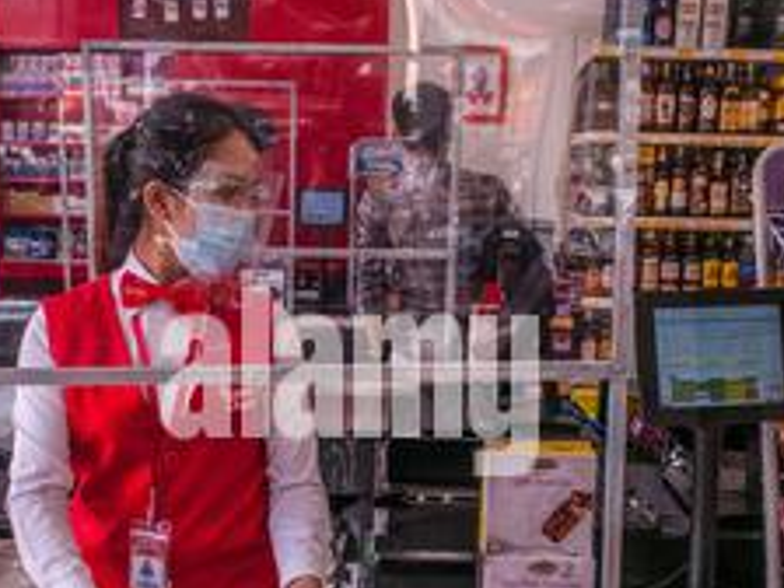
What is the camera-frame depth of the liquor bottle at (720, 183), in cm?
598.0
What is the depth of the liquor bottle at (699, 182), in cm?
598.8
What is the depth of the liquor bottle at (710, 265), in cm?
610.2
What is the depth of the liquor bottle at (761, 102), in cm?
592.2
